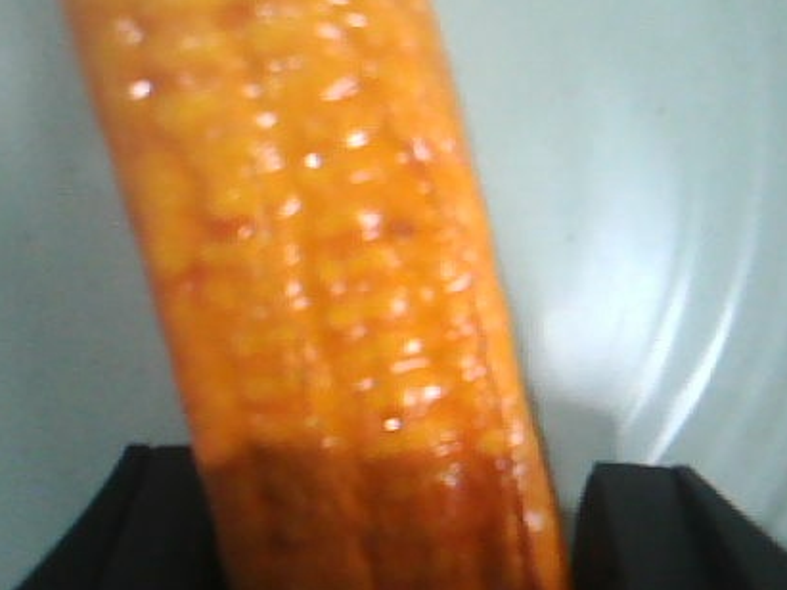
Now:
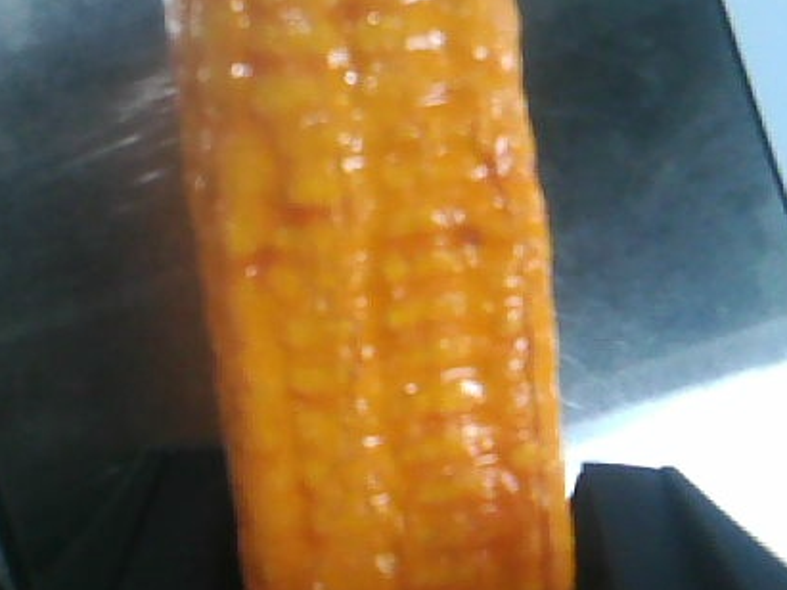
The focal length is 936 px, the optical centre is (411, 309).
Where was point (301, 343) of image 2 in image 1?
moved
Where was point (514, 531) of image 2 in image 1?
moved
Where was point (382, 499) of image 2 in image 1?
moved
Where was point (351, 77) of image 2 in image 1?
moved
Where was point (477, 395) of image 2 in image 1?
moved
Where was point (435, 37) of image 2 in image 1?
moved
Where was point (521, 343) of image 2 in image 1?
moved
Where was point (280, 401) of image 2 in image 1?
moved
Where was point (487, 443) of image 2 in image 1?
moved
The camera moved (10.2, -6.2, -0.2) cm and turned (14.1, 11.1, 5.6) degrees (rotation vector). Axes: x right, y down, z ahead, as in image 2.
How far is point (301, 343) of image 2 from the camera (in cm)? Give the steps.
In image 1: it moved, so can't triangulate
Depth: about 8.4 cm
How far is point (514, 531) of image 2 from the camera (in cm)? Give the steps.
In image 1: it moved, so can't triangulate
Depth: about 8.9 cm
